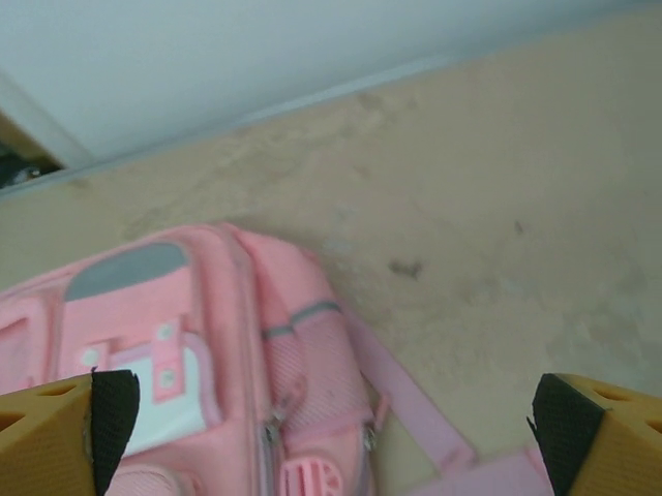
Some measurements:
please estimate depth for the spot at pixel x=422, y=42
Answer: The depth is 54.5 centimeters.
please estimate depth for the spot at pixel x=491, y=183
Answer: The depth is 36.9 centimeters.
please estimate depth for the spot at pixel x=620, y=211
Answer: The depth is 31.6 centimeters.
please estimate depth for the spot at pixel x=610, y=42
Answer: The depth is 41.5 centimeters.
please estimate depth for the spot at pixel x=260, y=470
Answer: The depth is 24.1 centimeters.
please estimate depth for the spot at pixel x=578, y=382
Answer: The depth is 8.4 centimeters.
